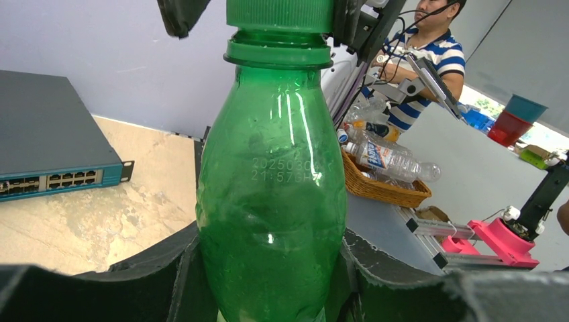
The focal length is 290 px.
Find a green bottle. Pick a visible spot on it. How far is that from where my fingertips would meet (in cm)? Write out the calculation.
Where the fingertips would meet: pixel (273, 210), depth ≈ 14.8 cm
Green bottle: pixel (271, 206), depth ≈ 8.1 cm
Forward = object depth - fingertip depth = 8.1 - 14.8 = -6.7 cm
Right of the fingertips ≈ 0.3 cm
Down from the fingertips ≈ -1.2 cm
Distance = sqrt(forward^2 + right^2 + down^2) = sqrt((-6.7)^2 + 0.3^2 + (-1.2)^2) = 6.8 cm
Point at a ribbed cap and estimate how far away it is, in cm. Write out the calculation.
Pixel: (302, 16)
Edge pixels: (227, 16), (331, 16)
Size in pixels = 331 - 227 = 104 px
Real size ≈ 2.8 cm
Distance from the camera = focal length * real size / size in pixels = 290 * 2.8 / 104 = 7.8 cm
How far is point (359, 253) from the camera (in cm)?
8.6
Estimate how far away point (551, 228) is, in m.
1.941
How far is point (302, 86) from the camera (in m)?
0.080
